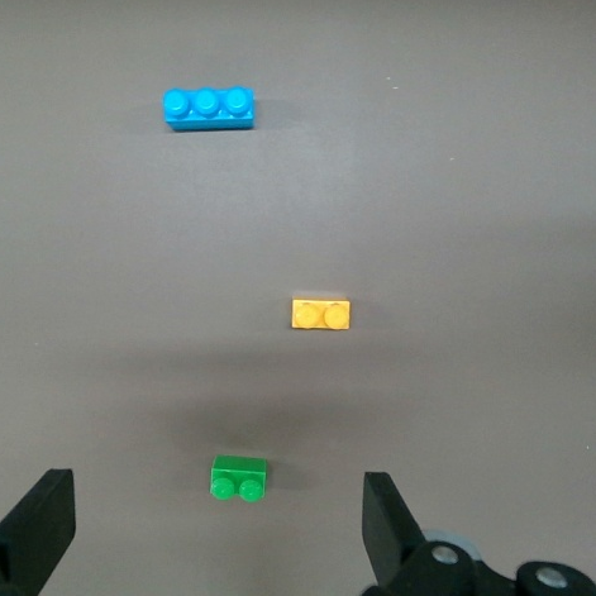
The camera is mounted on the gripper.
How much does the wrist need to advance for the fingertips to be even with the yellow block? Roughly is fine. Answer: 0.37 meters
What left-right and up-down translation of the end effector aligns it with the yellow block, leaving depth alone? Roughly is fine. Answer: 0.09 meters right / 0.01 meters up
